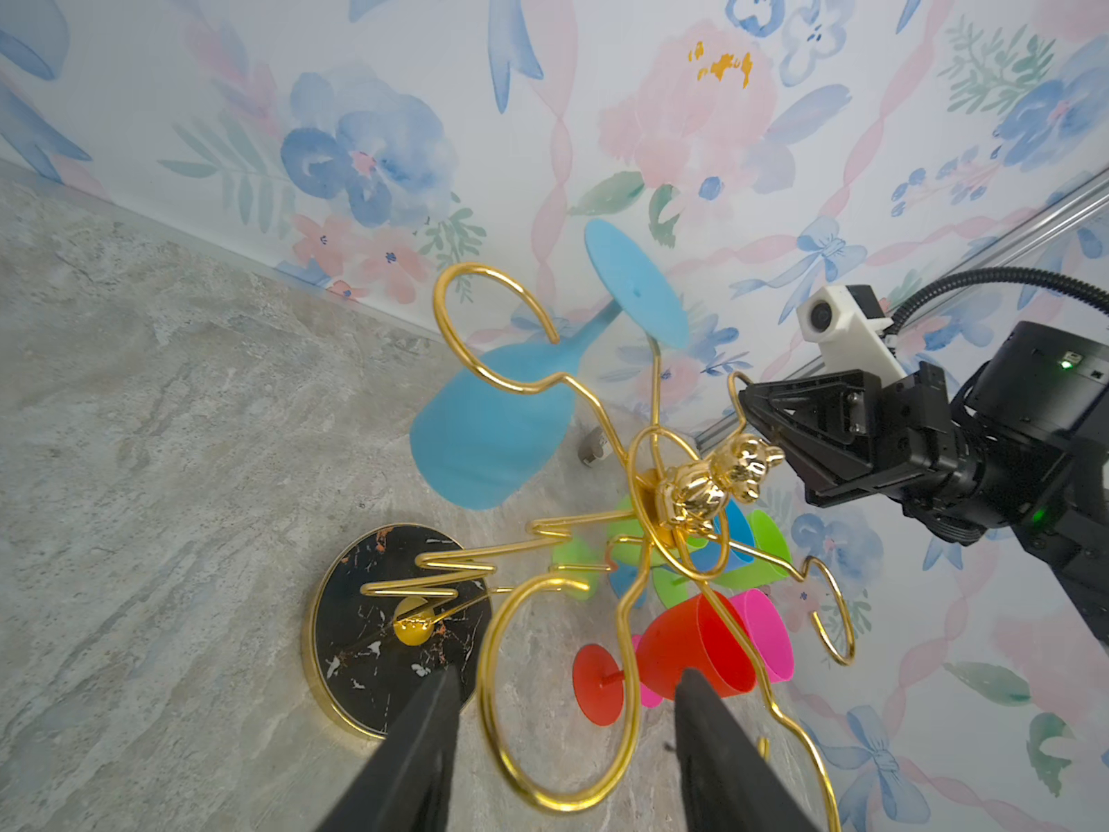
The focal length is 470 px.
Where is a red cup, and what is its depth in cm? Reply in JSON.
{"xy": [685, 639], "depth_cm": 40.0}
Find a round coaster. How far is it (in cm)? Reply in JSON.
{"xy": [366, 671], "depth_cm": 34.4}
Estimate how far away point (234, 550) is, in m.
0.34
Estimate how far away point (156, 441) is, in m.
0.34
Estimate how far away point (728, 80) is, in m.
0.46
